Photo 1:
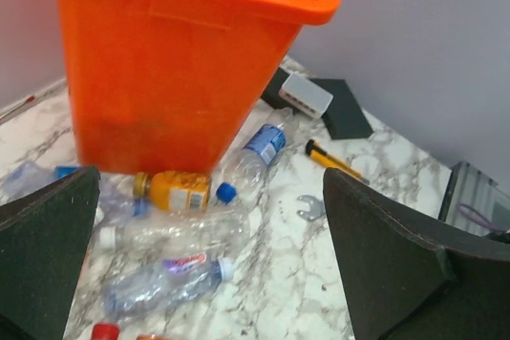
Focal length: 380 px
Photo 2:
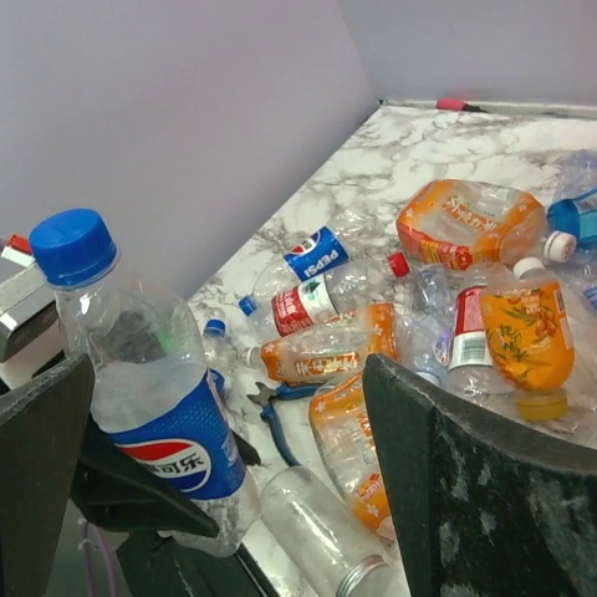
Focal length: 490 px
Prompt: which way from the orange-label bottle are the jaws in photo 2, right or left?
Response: left

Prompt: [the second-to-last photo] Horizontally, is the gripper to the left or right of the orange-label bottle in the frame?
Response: right

